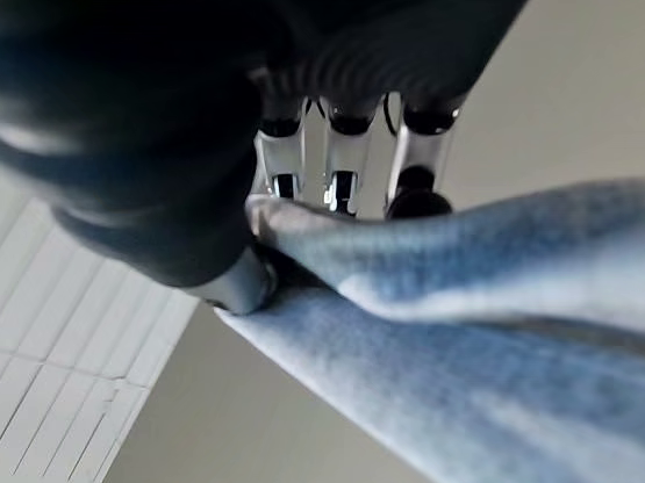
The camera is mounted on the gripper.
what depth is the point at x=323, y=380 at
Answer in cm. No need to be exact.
I'd say 9 cm.
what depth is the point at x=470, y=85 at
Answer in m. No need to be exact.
Roughly 0.09 m.
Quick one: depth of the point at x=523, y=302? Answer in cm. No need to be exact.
Roughly 7 cm.
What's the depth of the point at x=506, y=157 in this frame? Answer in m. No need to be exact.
Depth: 0.64 m.
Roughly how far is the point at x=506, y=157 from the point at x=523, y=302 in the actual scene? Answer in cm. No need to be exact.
Around 64 cm, point to point.
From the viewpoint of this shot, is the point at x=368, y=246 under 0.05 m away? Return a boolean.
False
